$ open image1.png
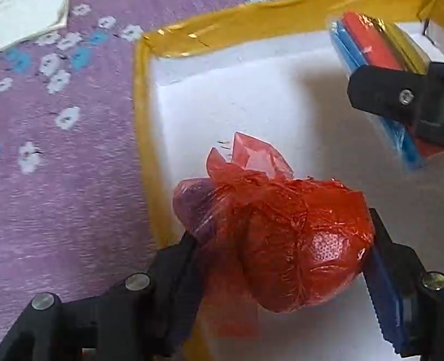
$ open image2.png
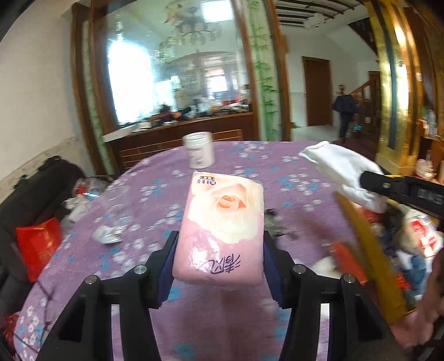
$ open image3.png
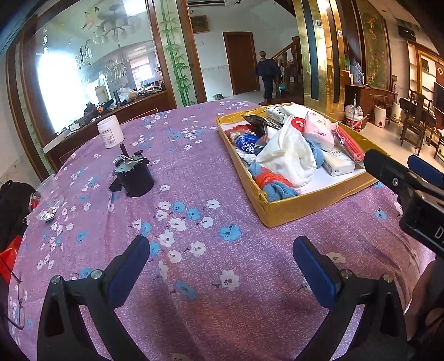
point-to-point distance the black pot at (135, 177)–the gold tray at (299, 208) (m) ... 0.241
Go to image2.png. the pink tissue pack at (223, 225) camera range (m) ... 0.103
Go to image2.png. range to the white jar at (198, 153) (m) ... 0.553
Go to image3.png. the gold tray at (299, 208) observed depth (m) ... 0.171
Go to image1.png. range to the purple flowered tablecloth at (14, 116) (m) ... 0.208
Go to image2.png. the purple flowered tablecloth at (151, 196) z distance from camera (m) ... 0.451
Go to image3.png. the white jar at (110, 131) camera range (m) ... 0.494
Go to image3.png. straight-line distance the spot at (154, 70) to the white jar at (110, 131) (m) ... 0.939
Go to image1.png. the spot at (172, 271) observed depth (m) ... 0.089
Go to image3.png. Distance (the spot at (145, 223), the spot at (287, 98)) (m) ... 3.321
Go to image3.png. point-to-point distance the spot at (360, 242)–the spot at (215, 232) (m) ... 0.169
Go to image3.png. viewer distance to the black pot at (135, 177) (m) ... 0.252
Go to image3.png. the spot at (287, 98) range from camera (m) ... 2.724
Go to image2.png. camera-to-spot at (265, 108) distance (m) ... 1.297
